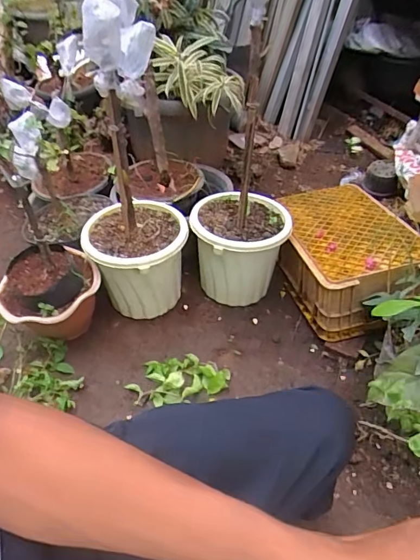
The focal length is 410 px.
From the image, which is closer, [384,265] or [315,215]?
[384,265]

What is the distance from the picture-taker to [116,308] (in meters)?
1.128

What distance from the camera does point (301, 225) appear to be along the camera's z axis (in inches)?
46.52

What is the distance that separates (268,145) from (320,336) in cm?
112.0

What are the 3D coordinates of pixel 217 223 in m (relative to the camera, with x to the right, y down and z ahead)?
(0.021, -0.149, 1.100)

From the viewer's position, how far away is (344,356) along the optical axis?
1.043 meters

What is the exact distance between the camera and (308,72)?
6.397 feet

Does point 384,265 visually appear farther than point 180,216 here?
No

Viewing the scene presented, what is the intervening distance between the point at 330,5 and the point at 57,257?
1.616 m

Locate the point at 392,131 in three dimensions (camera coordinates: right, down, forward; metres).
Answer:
(0.853, -0.696, 1.932)

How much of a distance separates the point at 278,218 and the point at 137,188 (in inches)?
18.85

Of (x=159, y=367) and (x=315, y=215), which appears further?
(x=315, y=215)

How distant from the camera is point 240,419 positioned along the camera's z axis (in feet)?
1.396

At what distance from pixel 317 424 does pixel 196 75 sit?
1.177 meters

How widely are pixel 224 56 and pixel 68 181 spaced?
72.0 cm

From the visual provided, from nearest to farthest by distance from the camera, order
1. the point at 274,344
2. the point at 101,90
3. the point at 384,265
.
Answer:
the point at 101,90 → the point at 384,265 → the point at 274,344

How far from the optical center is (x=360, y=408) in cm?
93.2

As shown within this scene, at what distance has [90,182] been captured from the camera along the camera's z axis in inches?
54.78

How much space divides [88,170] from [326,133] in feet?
4.152

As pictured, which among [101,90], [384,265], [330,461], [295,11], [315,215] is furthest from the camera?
[295,11]

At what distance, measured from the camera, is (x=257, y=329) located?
1158mm

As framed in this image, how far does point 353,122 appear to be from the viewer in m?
2.053

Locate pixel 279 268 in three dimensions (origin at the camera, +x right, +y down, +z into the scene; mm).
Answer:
(214, -34, 1278)
